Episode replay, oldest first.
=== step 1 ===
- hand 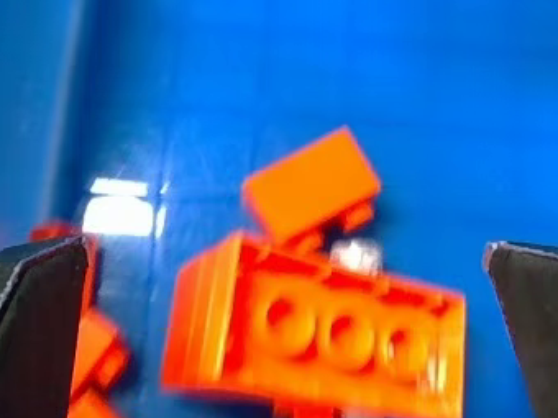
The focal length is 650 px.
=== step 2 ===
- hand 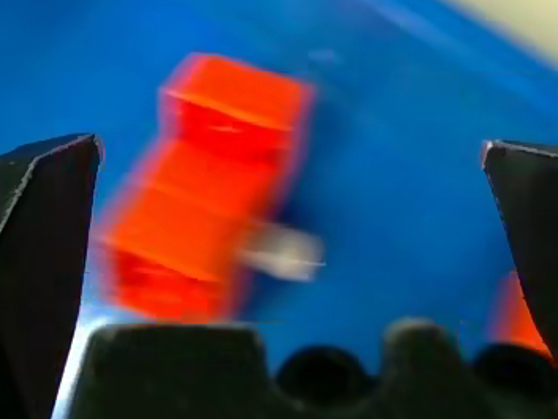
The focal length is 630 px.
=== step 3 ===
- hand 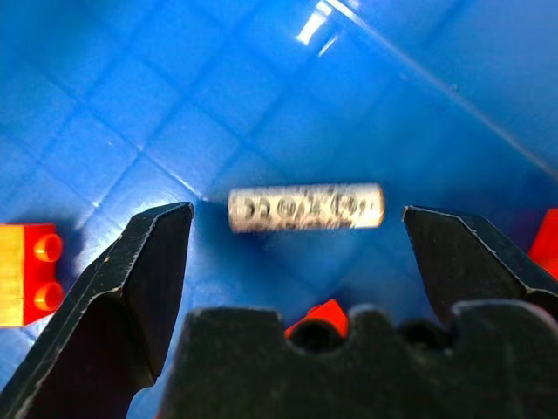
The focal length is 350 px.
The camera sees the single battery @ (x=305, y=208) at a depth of 10cm.
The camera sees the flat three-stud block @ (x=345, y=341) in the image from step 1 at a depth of 13cm.
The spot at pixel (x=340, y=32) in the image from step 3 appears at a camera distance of 11cm.
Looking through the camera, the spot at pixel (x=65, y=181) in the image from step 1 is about 16cm away.
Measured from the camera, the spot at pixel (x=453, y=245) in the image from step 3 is 8cm away.
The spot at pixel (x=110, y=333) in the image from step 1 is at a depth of 14cm.
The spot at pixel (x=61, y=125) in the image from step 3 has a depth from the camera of 11cm.
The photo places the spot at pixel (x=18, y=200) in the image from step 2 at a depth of 7cm.
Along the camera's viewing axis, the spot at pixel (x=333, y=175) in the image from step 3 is 11cm out.
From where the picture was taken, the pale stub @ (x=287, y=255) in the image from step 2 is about 17cm away.
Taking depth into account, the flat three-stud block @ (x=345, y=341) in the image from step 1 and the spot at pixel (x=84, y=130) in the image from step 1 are 9cm apart.
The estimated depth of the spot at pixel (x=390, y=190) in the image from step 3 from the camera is 11cm.
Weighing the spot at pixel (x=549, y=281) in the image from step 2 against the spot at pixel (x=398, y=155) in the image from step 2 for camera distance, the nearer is the spot at pixel (x=549, y=281) in the image from step 2.
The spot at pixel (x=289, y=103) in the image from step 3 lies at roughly 11cm from the camera.
